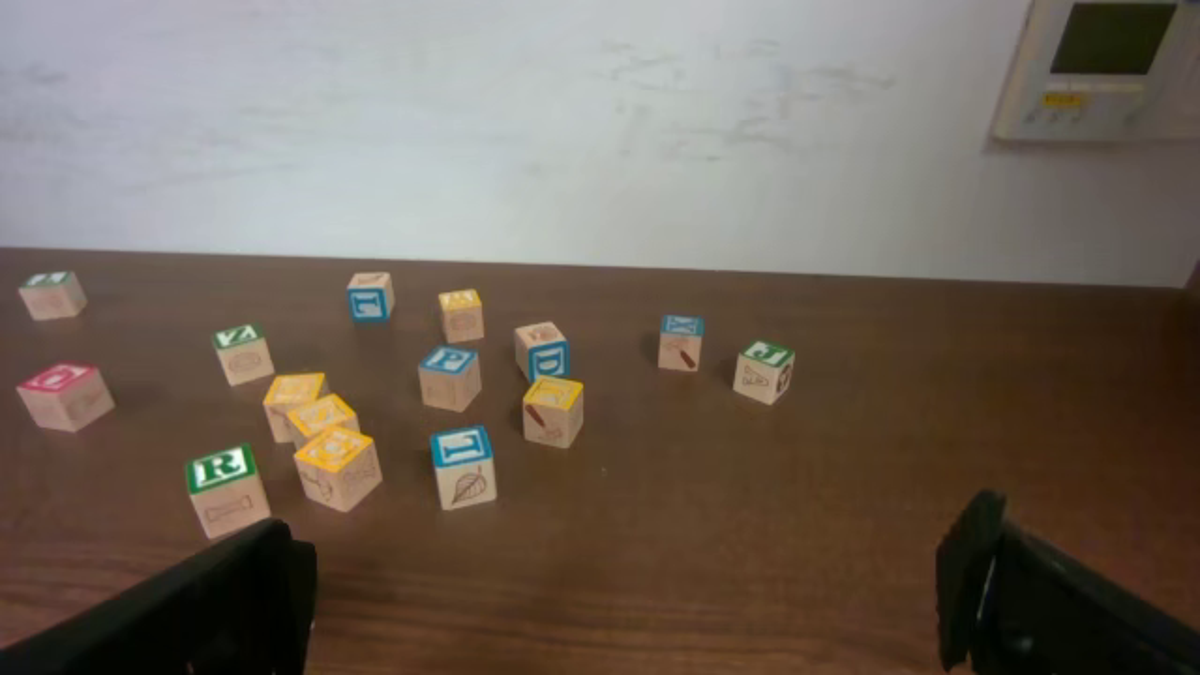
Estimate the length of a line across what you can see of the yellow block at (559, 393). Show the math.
Physical size: about 3.1 cm
Edges: (529, 388), (577, 396)
Size in the image = sqrt((577 - 529)^2 + (396 - 388)^2) = 49 px
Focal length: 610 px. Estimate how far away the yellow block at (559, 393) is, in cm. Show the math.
Depth = focal length * physical size / size in the image = 610 * 3.1 / 49 = 38.6 cm
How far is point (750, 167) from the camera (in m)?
0.576
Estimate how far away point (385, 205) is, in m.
0.612
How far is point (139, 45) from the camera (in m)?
0.545
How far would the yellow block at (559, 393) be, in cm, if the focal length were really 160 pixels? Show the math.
Depth = focal length * physical size / size in the image = 160 * 3.1 / 49 = 10.1 cm
